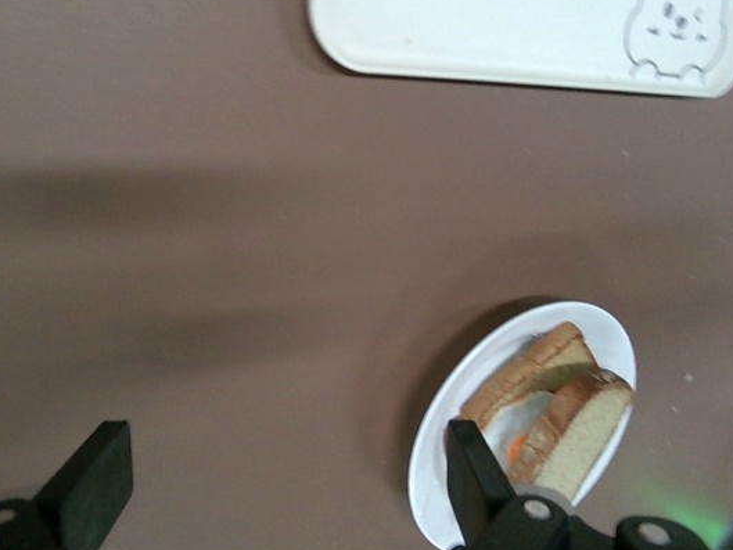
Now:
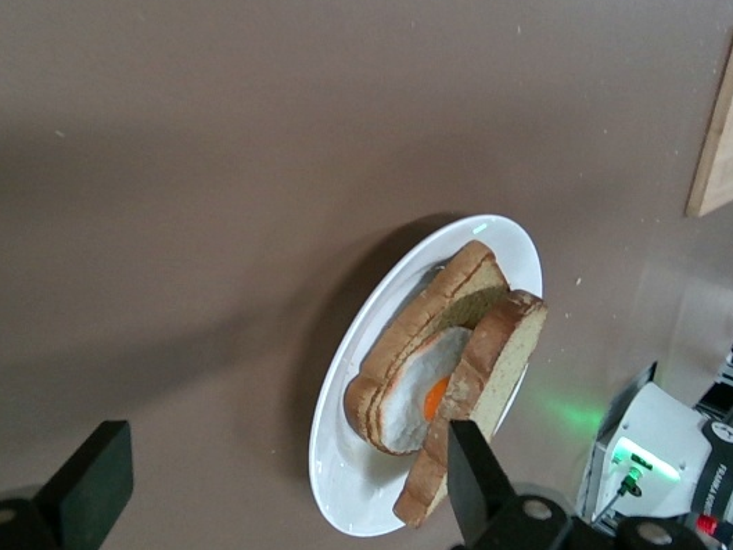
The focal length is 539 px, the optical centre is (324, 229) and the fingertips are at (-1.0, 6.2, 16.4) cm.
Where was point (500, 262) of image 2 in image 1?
[590, 343]
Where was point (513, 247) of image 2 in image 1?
[605, 332]
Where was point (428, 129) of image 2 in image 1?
[537, 228]
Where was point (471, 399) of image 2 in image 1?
[546, 449]
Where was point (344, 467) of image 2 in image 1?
[437, 490]
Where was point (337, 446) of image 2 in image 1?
[433, 470]
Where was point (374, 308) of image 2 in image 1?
[474, 363]
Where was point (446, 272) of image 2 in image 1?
[540, 344]
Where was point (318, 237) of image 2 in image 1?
[435, 301]
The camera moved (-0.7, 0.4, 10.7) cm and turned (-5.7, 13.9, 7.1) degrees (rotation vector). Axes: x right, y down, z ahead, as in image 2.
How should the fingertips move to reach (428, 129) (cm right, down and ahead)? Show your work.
Same point in image 1: (537, 228)
Lens distortion: small
Corrected for the turn = (537, 228) rotated by (5.7, -13.9, -7.1) degrees = (393, 159)
Parallax in x = 393 − 428 = -35 px
Pixels from centre = 393 − 324 = 69 px
Depth = (focal length × move right − pixels from centre × move ahead) / parallax = (539 × (-0.7) − 69 × 10.7) / (-35) = (-377.3 − 738.3) / (-35) = -1115.6 / (-35) = 31.9 cm
Right of the camera = (x − centre x) × depth / focal length = (428 − 324) × 31.9 / 539 = 6.2 cm
Down from the camera = (y − centre y) × depth / focal length = (129 − 229) × 31.9 / 539 = -5.9 cm
Offset = (right, down, depth) − fingertips = (6.2, -5.9, 31.9) − (-1.0, 6.2, 16.4) = (7.2, -12.1, 15.5) cm
Between the fingers? no
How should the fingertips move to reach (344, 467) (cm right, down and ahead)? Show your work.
Same point in image 1: (437, 490)
Lens distortion: small
Corrected for the turn = (437, 490) rotated by (5.7, -13.9, -7.1) degrees = (329, 414)
Parallax in y = 414 − 467 = -53 px
Pixels from centre = 414 − 229 = 185 px
Depth = (focal length × move down − pixels from centre × move ahead) / parallax = (539 × 0.4 − 185 × 10.7) / (-53) = (215.6 − 1979.5) / (-53) = -1763.9 / (-53) = 33.3 cm
Right of the camera = (x − centre x) × depth / focal length = (344 − 324) × 33.3 / 539 = 1.2 cm
Down from the camera = (y − centre y) × depth / focal length = (467 − 229) × 33.3 / 539 = 14.7 cm
Offset = (right, down, depth) − fingertips = (1.2, 14.7, 33.3) − (-1.0, 6.2, 16.4) = (2.2, 8.5, 16.9) cm
Between the fingers? no
